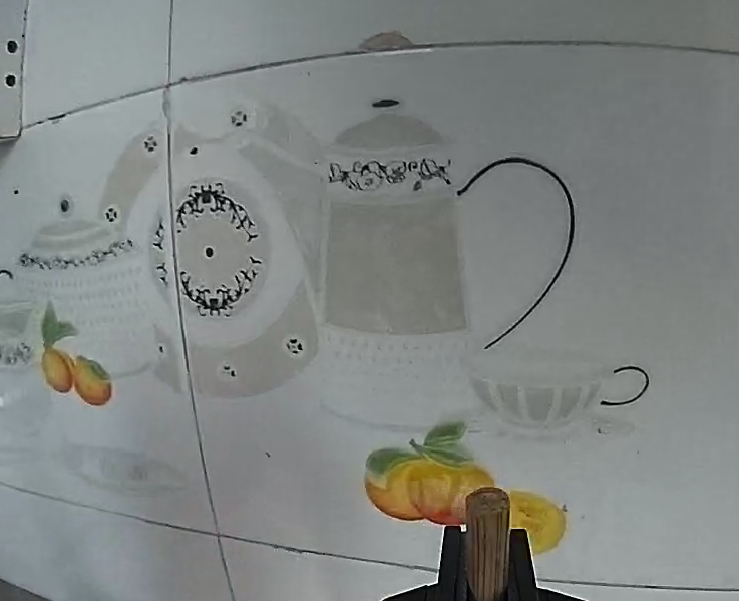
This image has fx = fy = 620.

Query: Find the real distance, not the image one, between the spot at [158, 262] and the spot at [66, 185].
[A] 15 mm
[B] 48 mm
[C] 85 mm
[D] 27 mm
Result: C
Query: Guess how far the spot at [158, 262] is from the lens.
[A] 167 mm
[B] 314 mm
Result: B
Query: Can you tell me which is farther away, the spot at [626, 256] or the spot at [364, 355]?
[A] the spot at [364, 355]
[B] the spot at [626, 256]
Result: A
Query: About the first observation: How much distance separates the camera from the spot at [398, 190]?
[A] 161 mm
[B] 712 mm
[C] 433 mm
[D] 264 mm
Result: D
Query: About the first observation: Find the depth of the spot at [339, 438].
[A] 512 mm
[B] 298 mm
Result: B
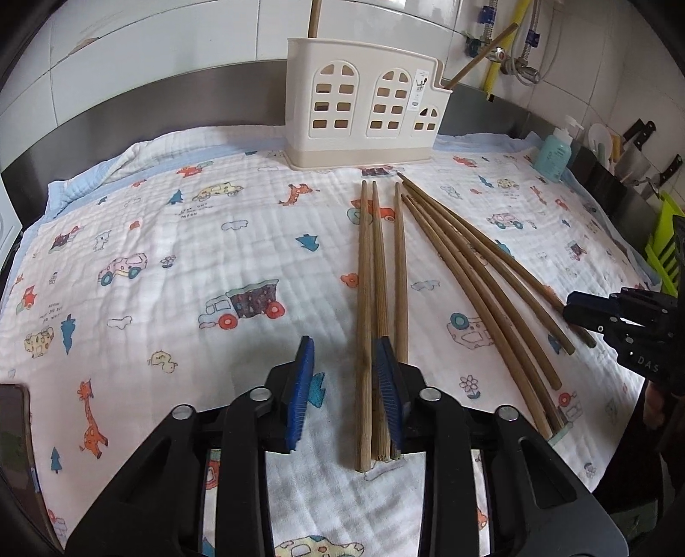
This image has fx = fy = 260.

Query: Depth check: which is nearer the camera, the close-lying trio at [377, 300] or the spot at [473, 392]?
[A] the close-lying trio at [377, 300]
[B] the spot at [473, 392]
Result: B
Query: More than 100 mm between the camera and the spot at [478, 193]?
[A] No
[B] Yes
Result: B
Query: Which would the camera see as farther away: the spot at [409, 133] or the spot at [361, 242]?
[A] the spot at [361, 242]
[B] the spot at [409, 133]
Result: B
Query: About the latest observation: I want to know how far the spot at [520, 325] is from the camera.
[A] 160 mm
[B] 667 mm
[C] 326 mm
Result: A
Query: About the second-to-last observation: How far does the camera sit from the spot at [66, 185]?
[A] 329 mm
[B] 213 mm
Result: A
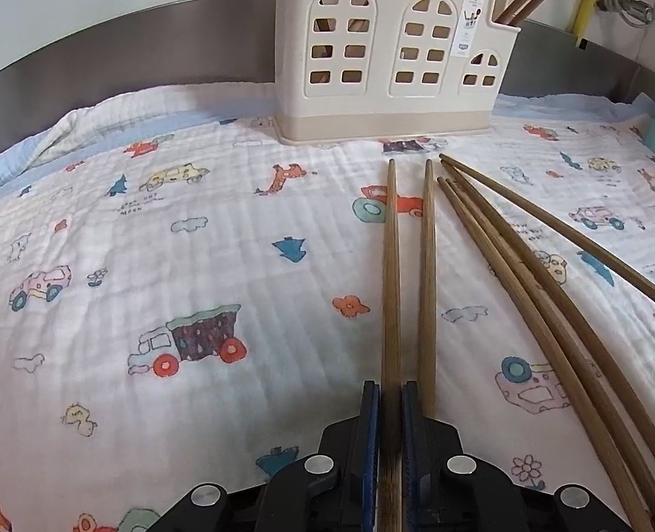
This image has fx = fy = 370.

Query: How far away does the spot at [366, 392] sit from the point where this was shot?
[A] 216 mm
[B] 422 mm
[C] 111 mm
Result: C
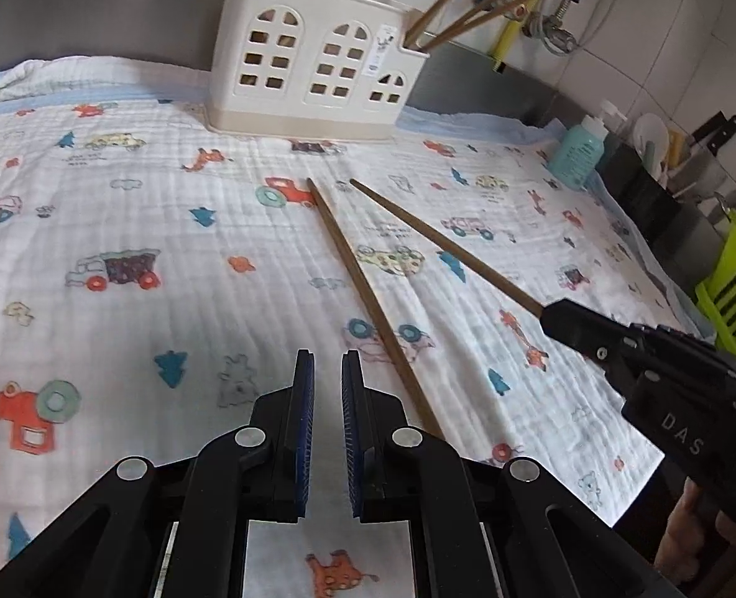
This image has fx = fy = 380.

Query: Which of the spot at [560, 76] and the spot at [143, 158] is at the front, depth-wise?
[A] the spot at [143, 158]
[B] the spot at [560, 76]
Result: A
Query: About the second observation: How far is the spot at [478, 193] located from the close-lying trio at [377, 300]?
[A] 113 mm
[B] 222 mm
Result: B
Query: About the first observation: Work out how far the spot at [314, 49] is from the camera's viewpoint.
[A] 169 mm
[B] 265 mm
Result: B
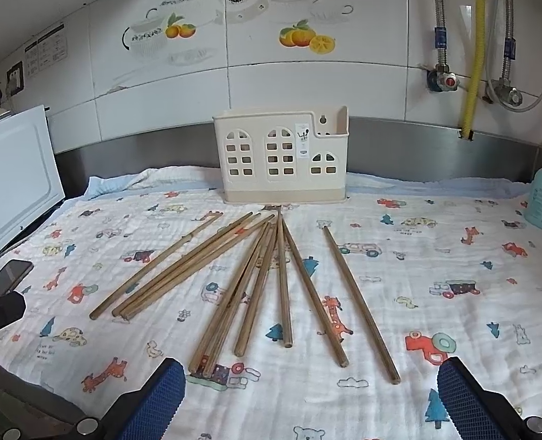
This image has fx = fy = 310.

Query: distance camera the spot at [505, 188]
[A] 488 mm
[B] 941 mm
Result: A
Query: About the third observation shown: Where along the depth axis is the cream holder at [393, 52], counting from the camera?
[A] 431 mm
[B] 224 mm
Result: B
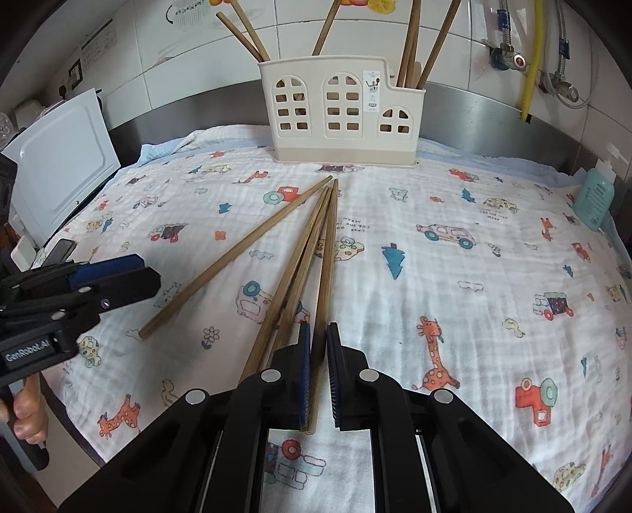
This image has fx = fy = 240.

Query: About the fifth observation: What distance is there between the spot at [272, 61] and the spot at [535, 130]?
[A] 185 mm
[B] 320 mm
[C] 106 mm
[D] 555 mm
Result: D
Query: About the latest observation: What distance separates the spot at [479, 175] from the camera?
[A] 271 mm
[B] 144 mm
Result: A
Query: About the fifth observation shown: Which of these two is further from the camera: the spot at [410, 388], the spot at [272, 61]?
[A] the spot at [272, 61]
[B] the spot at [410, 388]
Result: A
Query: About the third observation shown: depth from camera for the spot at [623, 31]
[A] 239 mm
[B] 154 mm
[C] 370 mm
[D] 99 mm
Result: C
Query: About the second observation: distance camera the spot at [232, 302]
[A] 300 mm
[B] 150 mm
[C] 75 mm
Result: B
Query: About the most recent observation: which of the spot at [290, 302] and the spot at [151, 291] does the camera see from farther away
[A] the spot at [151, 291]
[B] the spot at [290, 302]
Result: B
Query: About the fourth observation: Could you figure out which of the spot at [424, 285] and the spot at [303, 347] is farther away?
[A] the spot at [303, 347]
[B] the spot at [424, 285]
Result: B
